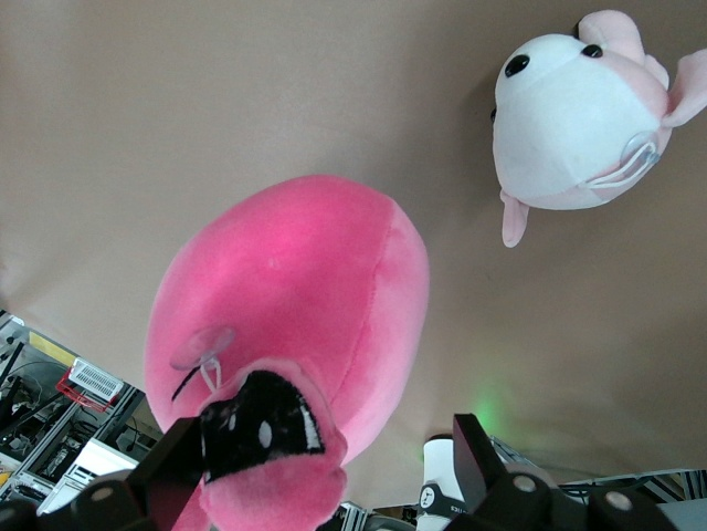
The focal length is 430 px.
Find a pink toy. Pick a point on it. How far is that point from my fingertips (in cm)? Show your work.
Where the fingertips would meet: at (328, 423), depth ≈ 16.4 cm
Pink toy: at (288, 312), depth ≈ 17.7 cm
Ahead = object depth − fingertip depth = 17.7 − 16.4 = 1.3 cm
Right of the fingertips ≈ -1.7 cm
Down from the fingertips ≈ -4.1 cm
Total distance = √(ahead² + right² + down²) = √(1.3² + (-1.7)² + (-4.1)²) = 4.6 cm
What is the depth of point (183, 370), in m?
0.175
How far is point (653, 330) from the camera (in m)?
0.517
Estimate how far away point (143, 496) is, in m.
0.110
